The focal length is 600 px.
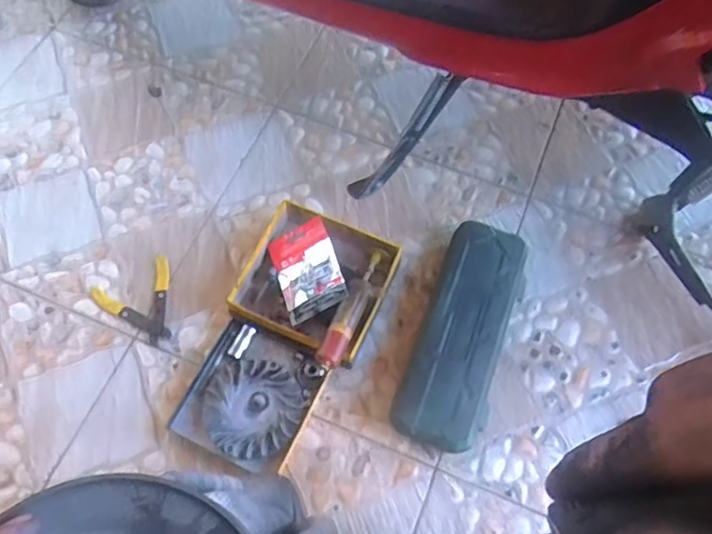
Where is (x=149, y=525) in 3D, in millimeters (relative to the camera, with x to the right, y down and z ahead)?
(-83, 103, 240)

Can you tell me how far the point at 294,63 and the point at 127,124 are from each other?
27.8 centimetres

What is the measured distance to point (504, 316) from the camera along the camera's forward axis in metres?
0.768

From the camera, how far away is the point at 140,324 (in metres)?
0.766

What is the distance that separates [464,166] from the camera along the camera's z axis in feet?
2.892

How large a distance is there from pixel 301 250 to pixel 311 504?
0.306 meters

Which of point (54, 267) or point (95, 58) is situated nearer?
point (54, 267)

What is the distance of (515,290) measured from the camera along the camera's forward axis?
78.0 centimetres

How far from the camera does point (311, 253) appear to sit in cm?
76.2

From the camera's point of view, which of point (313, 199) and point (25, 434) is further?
point (313, 199)

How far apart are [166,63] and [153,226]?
298 millimetres

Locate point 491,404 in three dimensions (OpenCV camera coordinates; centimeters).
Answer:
(16.7, 16.9, 73.5)

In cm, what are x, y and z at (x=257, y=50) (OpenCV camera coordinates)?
(-16.0, -35.2, 97.4)

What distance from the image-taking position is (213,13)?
1.009 metres

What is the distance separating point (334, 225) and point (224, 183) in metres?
0.192

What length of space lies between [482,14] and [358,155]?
0.342 meters

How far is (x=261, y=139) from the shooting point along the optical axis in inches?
35.37

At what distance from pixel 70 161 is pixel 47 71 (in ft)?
0.609

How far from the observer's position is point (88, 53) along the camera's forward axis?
95.9cm

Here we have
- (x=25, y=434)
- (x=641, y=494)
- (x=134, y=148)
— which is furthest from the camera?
(x=134, y=148)

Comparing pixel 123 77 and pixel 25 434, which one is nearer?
pixel 25 434

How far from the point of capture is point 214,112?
3.010 ft

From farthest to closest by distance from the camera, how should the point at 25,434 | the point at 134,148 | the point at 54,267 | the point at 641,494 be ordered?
the point at 134,148 > the point at 54,267 > the point at 25,434 > the point at 641,494
